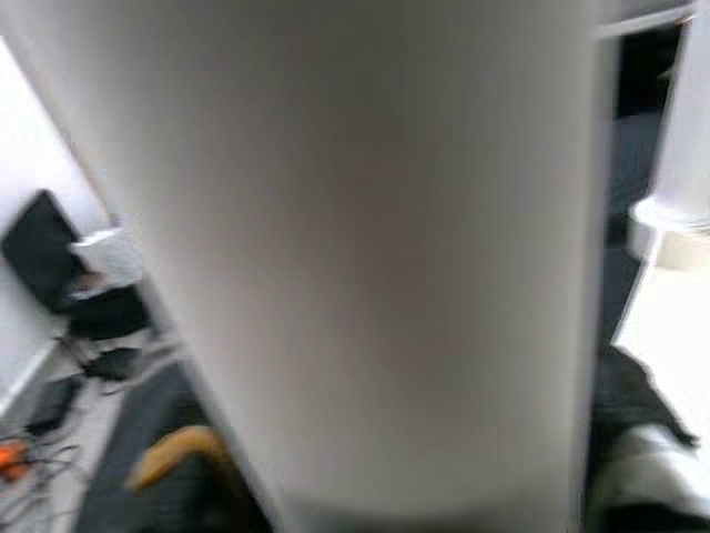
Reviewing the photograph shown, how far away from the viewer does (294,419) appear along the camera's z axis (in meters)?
0.069

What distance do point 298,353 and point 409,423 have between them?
1.9cm

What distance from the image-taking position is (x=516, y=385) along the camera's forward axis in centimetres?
6.2

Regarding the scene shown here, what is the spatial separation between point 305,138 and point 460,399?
40 mm

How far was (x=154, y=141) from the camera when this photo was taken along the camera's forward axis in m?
0.053

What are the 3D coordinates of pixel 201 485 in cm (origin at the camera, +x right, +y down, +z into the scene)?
(-2.4, 3.7, 7.2)

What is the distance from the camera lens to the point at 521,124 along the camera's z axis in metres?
0.052

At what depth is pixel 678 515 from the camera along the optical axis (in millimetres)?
71

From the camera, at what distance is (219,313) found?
0.062m

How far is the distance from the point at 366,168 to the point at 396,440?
0.041 meters

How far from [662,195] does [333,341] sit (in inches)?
16.82

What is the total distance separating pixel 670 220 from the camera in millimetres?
365

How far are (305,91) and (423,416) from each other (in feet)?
0.151

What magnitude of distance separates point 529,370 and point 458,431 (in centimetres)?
1.4

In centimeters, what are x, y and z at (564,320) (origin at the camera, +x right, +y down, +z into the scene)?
(2.9, 0.9, 6.2)

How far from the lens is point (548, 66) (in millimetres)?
52

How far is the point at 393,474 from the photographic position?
0.072m

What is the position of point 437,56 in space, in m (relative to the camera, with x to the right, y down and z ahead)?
(0.010, -0.023, 0.052)
